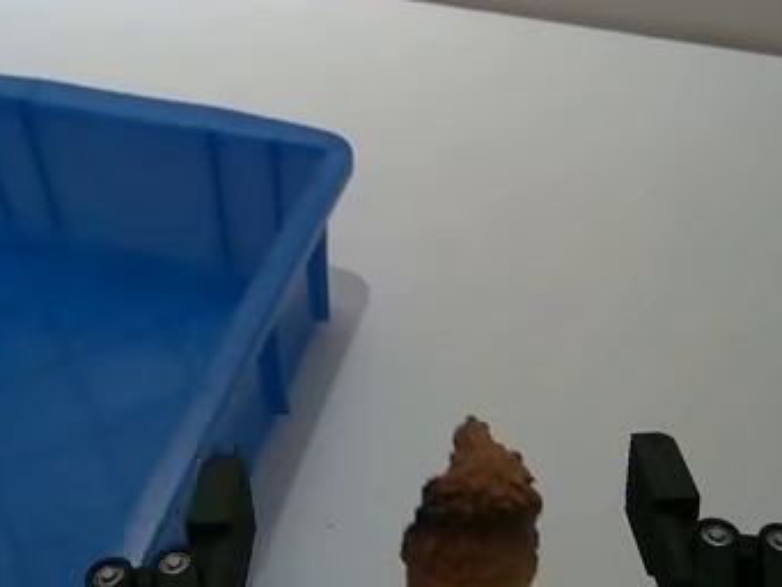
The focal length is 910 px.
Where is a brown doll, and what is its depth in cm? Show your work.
Pixel: (468, 560)
Opposite edges: (405, 535), (537, 545)
Size in pixels = √((537 − 405)² + (545 − 535)²) = 132 px
Real size ≈ 3.3 cm
Distance from the camera = focal length × real size / size in pixels = 910 × 3.3 / 132 = 22.8 cm
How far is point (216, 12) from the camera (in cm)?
51.8
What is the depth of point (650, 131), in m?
0.448
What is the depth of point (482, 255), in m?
0.380
